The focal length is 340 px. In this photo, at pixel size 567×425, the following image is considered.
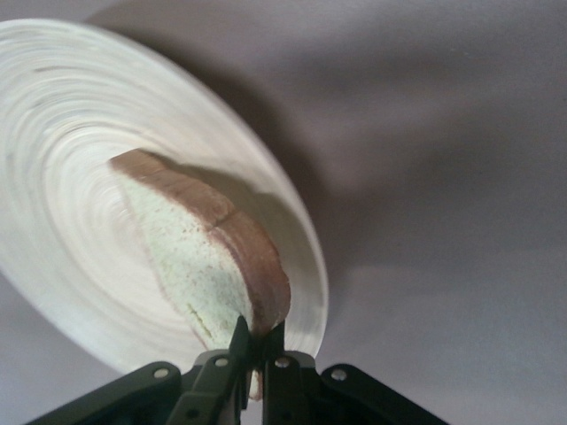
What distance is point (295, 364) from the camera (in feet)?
0.388

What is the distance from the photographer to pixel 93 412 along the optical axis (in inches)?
3.67

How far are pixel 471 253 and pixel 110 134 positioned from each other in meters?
0.232

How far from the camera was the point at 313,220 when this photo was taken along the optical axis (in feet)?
0.713

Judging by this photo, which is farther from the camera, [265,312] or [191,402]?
[265,312]

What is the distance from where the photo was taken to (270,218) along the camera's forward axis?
19.9 cm

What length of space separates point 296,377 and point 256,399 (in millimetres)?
50

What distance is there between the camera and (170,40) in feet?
0.625

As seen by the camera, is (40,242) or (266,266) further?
(40,242)

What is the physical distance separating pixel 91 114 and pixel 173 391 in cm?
17.9

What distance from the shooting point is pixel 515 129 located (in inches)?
6.21

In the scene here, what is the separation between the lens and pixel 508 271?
192 millimetres

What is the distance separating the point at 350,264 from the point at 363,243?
1.9 cm

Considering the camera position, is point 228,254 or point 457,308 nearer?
point 228,254

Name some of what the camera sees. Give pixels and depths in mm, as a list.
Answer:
- plate (54,177): 259 mm

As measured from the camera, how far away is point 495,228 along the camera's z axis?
18.3cm

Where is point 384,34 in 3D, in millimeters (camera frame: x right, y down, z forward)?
(45, -83, 156)

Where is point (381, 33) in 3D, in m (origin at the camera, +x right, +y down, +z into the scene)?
(0.044, -0.083, 0.156)
